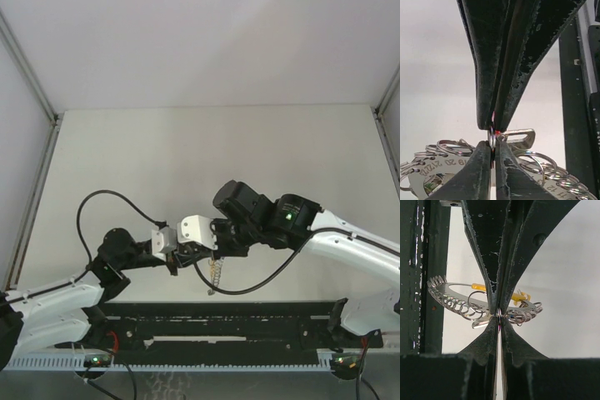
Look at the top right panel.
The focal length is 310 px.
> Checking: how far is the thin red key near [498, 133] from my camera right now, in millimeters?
Looks like 143 millimeters.
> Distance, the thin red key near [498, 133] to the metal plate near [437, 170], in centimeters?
The distance is about 4.5 centimeters.
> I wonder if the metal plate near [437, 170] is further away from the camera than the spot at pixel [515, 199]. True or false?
true
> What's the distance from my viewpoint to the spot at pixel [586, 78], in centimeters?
That's 46.4 centimeters.
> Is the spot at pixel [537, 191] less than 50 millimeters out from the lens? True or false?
false
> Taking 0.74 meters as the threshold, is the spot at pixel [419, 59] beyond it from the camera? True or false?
false
